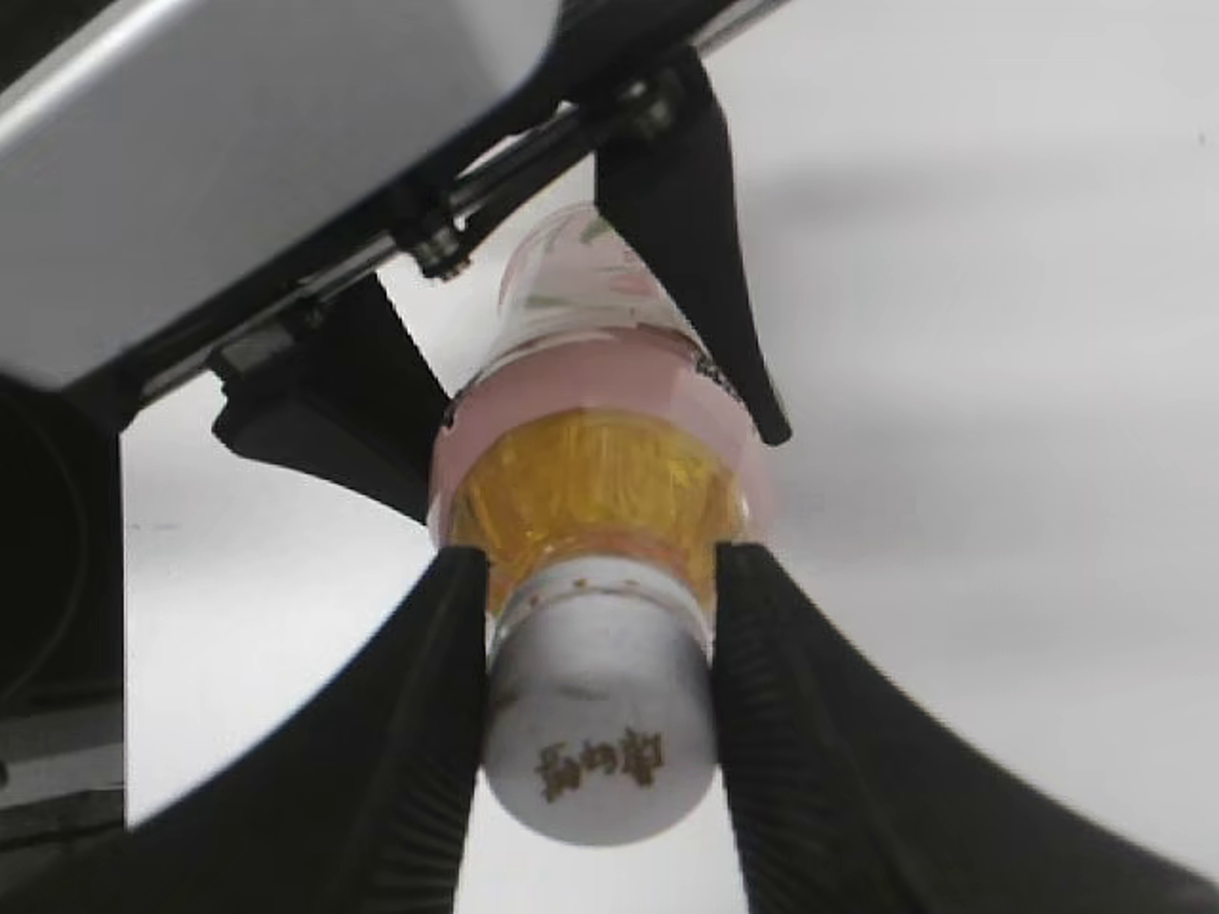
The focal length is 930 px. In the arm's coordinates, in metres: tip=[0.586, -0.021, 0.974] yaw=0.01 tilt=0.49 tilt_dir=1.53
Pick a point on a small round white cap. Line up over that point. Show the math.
Small round white cap: pixel (595, 715)
Going straight down, the gripper lands at: (604, 618)
Gap right in the picture ≈ -0.002 m
Gap up in the picture ≈ -0.007 m
Picture right, in the arm's axes = (cos(yaw), sin(yaw)) = (cos(0.01), sin(0.01)) = (1.000, 0.010)
Picture up, in the arm's axes = (-sin(yaw), cos(yaw)) = (-0.010, 1.000)
Move = gap right × picture right + gap up × picture up = -0.002 × (1.000, 0.010) + (-0.007) × (-0.010, 1.000) = (-0.002, -0.007) m
New position = tip + move = (0.586, -0.021) + (-0.002, -0.007) = (0.584, -0.028) m
Length of the move = √((-0.002)² + (-0.007)²) = 0.007 m
Lined up already (within 0.02 m)? 0.007 < 0.02, so yes
